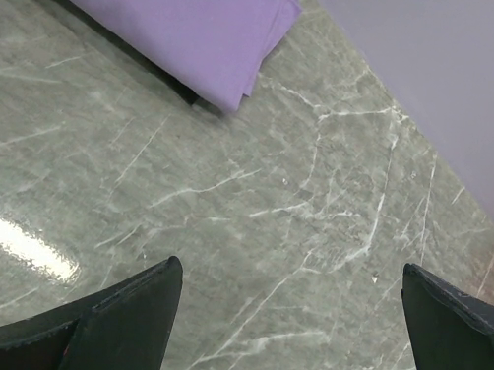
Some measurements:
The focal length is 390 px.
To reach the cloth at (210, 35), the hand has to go left.
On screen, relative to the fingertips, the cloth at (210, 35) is higher.
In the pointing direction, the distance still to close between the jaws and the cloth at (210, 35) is 27.7 cm.
